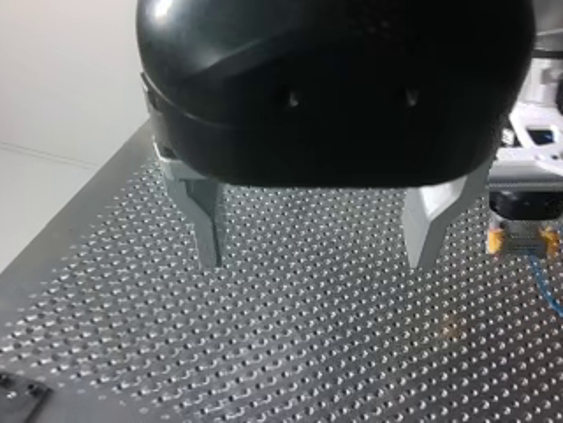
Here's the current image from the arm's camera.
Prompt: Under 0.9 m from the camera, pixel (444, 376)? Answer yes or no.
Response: Yes.

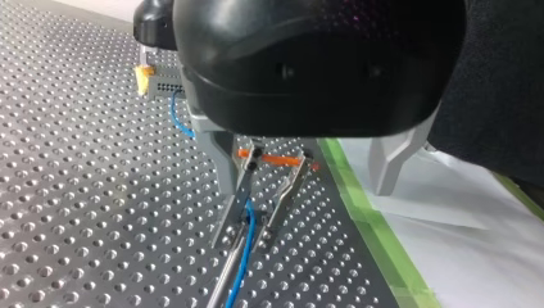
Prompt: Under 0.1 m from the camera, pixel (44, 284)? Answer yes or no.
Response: No.

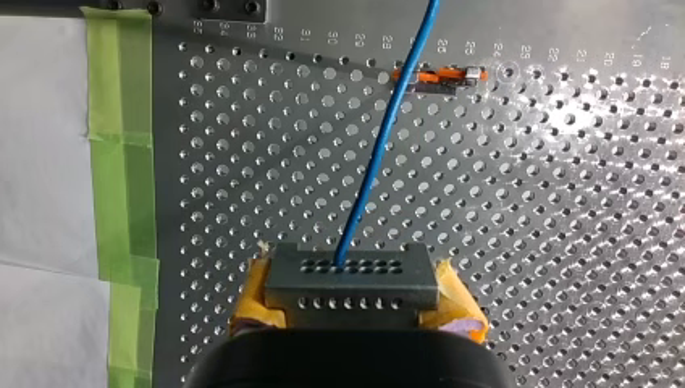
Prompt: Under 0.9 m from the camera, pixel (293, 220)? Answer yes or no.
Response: Yes.

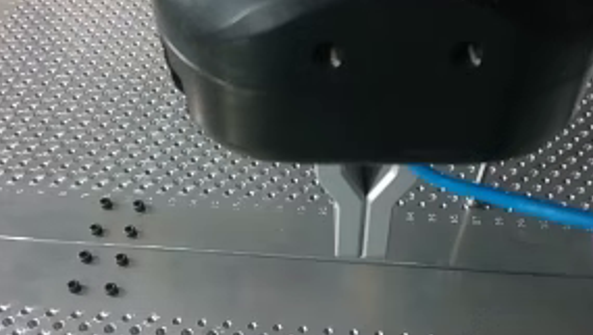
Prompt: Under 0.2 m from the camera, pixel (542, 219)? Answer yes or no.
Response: No.

